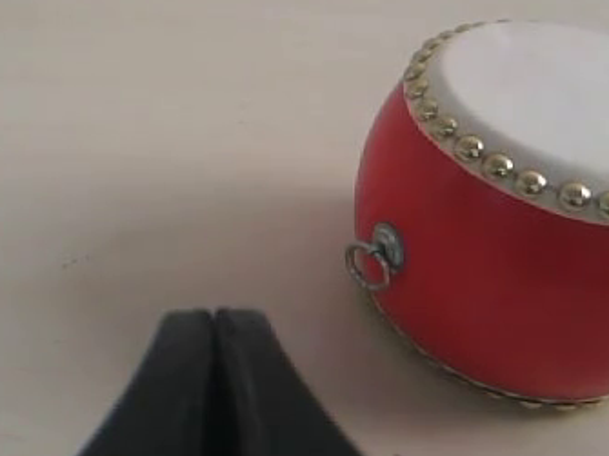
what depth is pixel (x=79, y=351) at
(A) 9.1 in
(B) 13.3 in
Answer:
(B)
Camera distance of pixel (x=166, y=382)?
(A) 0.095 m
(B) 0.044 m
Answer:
(A)
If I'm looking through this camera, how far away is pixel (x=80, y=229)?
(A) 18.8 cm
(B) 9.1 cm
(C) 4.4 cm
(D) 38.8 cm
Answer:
(D)
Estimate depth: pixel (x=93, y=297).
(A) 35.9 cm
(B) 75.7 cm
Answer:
(A)
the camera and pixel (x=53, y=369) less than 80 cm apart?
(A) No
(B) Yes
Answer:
(B)
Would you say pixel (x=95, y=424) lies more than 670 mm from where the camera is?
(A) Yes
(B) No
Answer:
(B)
